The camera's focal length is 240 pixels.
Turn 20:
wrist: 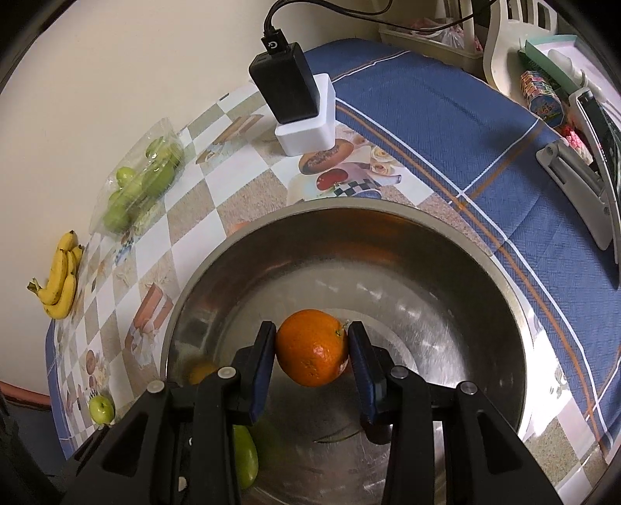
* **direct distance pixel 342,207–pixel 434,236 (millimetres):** 54
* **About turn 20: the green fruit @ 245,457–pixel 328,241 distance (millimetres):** 147
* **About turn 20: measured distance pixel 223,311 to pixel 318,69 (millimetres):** 345
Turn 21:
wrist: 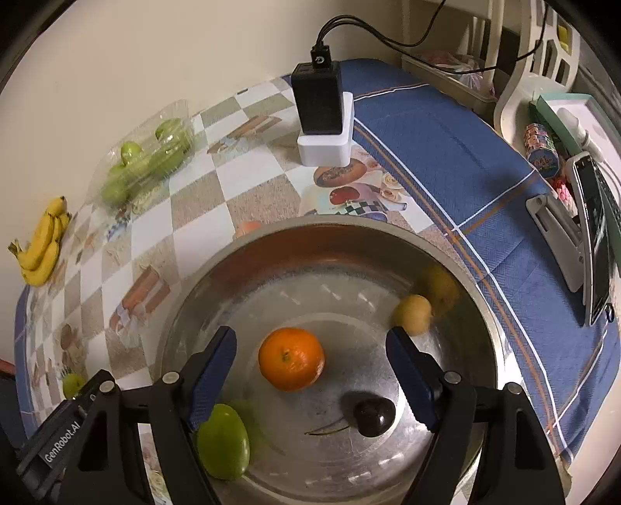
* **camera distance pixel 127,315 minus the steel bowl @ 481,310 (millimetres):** 76
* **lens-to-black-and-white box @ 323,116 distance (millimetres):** 174
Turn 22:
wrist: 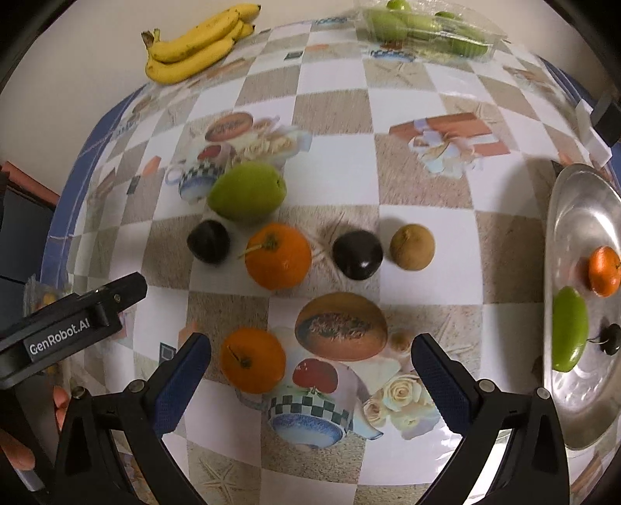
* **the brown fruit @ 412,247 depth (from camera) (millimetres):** 110
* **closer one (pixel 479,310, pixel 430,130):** pixel 479,310
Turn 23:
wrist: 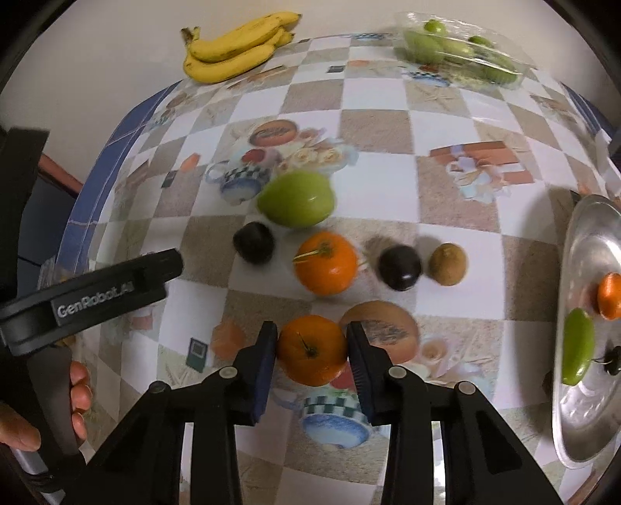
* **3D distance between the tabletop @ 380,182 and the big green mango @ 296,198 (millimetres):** 67
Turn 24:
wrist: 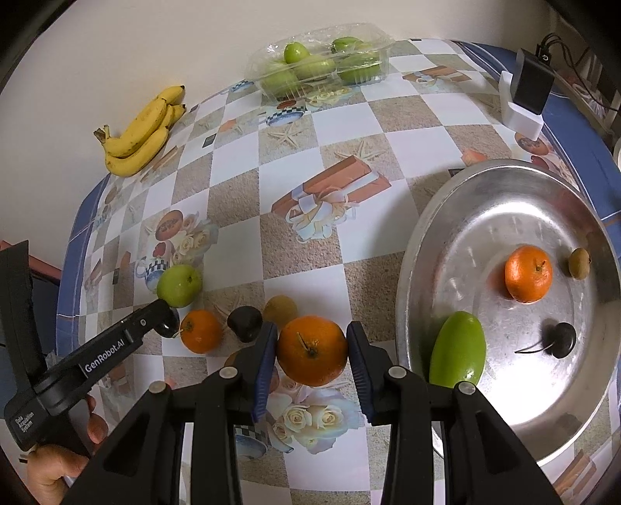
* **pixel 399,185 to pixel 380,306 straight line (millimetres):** 99
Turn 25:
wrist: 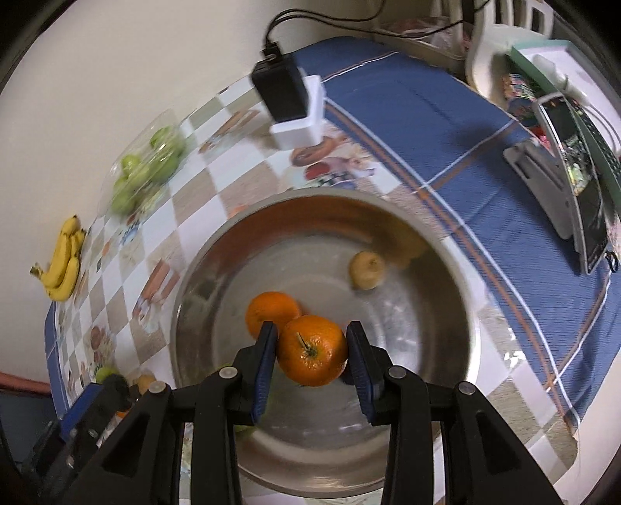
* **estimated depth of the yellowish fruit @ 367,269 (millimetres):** 155
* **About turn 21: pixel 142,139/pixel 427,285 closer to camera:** pixel 427,285
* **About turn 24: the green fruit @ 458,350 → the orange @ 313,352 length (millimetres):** 83
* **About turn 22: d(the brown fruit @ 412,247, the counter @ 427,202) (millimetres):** 44
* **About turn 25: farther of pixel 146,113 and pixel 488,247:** pixel 146,113
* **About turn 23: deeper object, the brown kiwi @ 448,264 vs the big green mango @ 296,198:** big green mango
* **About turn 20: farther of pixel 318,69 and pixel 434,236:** pixel 318,69
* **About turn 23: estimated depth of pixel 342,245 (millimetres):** 128
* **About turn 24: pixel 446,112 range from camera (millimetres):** 183
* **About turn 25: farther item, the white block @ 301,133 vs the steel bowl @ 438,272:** white block
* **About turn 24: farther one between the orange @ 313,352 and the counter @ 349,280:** counter
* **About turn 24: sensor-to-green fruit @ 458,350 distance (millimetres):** 109
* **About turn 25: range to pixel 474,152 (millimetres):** 173
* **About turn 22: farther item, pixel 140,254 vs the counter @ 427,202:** pixel 140,254
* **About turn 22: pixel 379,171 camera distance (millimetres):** 144
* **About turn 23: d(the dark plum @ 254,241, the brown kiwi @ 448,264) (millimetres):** 119
